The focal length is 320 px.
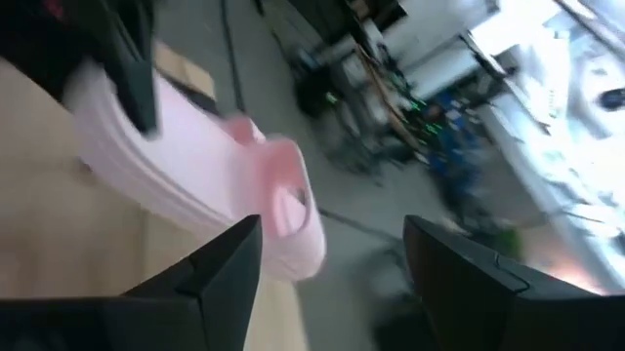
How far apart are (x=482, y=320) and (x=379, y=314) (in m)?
2.877

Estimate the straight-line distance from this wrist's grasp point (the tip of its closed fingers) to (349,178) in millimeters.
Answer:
3596

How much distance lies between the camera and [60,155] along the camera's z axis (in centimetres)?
39.3

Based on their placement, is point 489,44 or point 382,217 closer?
point 382,217

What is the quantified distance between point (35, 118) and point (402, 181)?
5.180 meters

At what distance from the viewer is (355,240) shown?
3035 mm

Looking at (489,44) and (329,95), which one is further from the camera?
(489,44)

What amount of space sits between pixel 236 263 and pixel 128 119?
0.396 ft

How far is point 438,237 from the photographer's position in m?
0.088

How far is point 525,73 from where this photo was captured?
13.853 feet

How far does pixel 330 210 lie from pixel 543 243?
3.142 m

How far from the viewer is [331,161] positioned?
3550mm

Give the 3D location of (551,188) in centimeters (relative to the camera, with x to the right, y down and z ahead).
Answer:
(326.4, 21.3, 427.5)

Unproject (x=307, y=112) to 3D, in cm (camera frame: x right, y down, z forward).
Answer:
(-3.9, -68.6, 361.9)

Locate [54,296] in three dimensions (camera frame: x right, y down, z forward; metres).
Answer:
(-0.261, 0.126, 0.321)

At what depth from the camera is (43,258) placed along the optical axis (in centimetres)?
32.8

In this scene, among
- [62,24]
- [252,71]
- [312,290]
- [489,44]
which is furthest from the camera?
[489,44]

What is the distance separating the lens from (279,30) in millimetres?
4313

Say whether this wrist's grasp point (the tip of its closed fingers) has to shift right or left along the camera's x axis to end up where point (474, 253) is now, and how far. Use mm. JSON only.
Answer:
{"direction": "right", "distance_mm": 29}

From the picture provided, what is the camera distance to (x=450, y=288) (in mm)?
81

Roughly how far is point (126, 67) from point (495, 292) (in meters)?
0.164

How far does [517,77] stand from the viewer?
4268mm

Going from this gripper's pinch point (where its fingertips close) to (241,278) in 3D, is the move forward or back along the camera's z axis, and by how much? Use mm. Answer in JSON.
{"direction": "back", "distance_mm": 30}

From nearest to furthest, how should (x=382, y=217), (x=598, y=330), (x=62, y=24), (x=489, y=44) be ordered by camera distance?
1. (x=598, y=330)
2. (x=62, y=24)
3. (x=382, y=217)
4. (x=489, y=44)

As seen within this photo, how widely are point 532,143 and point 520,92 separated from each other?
746mm

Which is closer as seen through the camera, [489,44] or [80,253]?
[80,253]

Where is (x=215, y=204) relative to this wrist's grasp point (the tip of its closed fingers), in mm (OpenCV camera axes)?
(-70, 1, 89)
